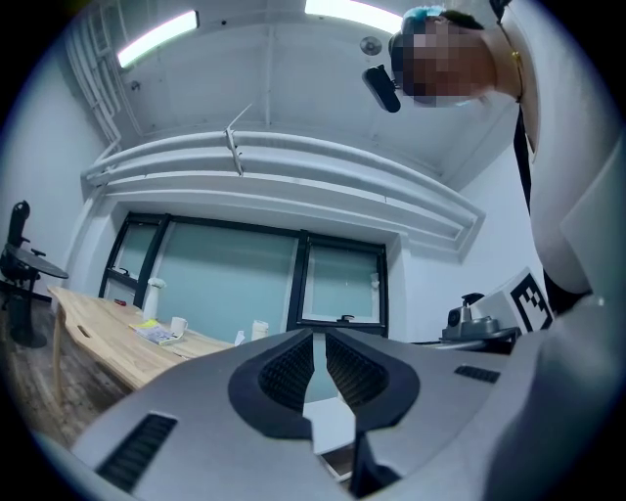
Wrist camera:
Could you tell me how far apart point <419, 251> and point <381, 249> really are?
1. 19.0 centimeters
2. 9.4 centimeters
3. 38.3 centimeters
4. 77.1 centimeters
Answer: 3
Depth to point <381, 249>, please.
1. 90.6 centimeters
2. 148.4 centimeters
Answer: 2
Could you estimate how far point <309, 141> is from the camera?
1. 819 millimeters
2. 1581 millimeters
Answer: 1
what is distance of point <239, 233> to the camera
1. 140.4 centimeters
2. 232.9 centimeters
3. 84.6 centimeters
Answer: 1
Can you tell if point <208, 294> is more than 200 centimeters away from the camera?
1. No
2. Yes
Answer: 1
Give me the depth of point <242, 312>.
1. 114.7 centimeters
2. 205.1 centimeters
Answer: 1
